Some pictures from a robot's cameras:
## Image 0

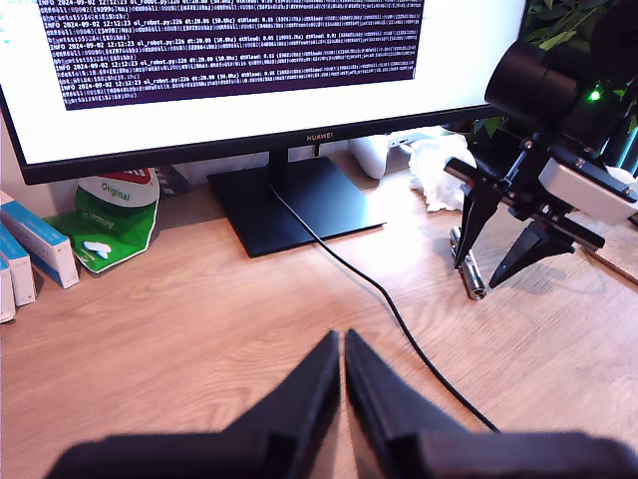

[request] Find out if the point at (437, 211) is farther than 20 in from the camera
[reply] Yes
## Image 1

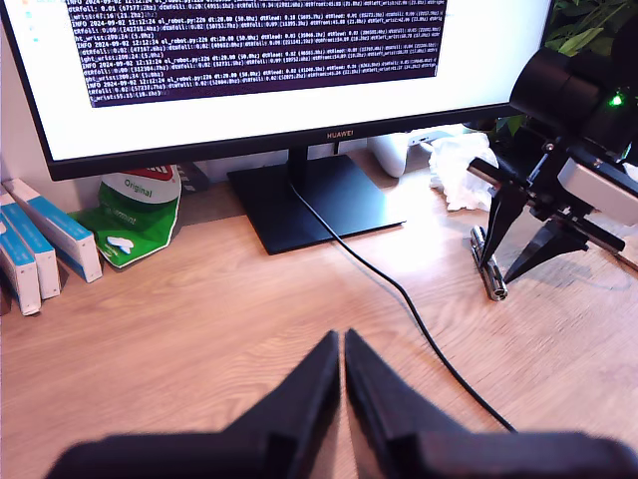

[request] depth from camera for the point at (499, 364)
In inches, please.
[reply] 16.2
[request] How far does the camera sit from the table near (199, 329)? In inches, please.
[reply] 16.5
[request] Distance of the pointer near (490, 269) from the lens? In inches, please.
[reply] 19.2
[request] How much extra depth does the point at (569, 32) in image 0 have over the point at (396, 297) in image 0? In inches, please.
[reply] 5.4
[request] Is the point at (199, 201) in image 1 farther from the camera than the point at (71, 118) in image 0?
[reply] Yes
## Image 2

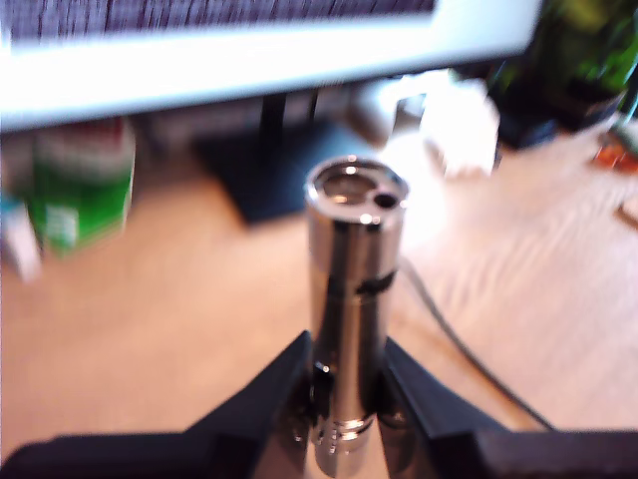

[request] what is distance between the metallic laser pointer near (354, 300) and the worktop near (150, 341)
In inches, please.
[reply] 11.4
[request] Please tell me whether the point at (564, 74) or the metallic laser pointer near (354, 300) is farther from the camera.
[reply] point at (564, 74)
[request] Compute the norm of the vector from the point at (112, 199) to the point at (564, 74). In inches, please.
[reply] 23.7
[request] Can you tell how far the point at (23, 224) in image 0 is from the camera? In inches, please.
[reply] 17.4
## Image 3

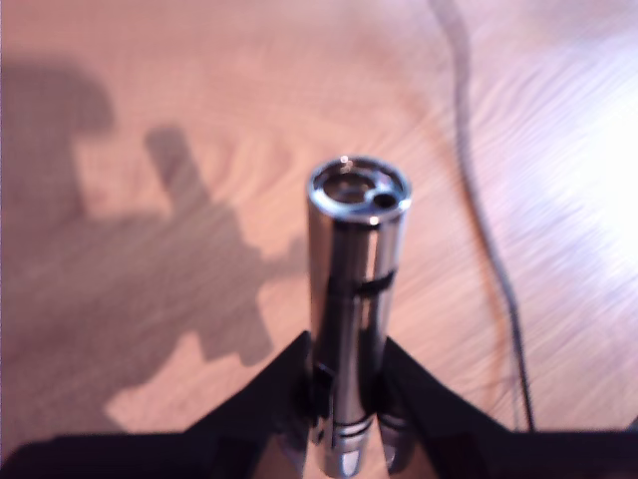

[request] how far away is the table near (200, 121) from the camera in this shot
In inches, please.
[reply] 7.9
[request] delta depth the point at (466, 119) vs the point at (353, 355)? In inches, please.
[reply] 7.6
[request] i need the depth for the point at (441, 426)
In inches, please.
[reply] 3.1
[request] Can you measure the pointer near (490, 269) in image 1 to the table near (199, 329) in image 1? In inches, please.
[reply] 12.0
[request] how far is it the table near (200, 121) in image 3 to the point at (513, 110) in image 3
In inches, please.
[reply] 8.3
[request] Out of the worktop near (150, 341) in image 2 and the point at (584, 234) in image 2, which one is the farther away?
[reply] point at (584, 234) in image 2
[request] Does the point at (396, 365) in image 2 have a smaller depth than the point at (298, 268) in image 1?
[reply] Yes
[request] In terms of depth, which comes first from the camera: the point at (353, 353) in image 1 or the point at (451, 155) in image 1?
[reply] point at (353, 353) in image 1
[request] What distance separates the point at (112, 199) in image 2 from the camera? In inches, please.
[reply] 16.7
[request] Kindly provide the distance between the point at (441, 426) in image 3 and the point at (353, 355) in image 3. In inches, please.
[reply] 0.8
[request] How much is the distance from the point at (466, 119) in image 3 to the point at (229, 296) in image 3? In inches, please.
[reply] 7.2
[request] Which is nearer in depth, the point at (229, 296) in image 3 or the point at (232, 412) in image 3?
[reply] point at (232, 412) in image 3
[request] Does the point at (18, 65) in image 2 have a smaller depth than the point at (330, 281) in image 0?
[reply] Yes
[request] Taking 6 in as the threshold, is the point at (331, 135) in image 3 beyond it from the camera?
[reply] Yes
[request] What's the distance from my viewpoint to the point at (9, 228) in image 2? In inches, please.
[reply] 13.3
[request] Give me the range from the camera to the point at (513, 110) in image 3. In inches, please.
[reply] 12.0
